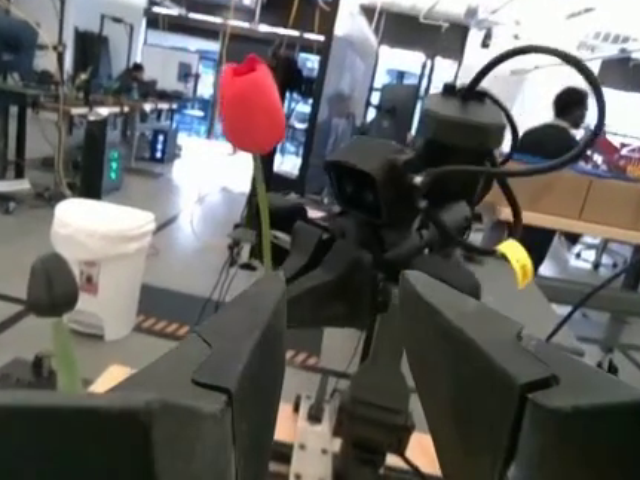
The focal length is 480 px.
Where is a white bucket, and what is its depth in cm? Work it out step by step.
Location: (104, 232)
Endpoints: (81, 331), (108, 203)
Size in the image = √((108 - 81)² + (331 - 203)²) = 131 px
Real size ≈ 61.8 cm
Depth = focal length · real size / size in the image = 480 · 61.8 / 131 = 226.4 cm
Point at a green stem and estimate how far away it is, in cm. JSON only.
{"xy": [64, 355], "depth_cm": 32.7}
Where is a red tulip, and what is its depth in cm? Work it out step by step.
Location: (248, 95)
Endpoints: (241, 62), (260, 154)
Size in the image = √((260 - 241)² + (154 - 62)²) = 94 px
Real size ≈ 4.5 cm
Depth = focal length · real size / size in the image = 480 · 4.5 / 94 = 23.0 cm
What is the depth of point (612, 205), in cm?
202.4
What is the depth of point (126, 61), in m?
4.88
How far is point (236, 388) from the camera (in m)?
0.06
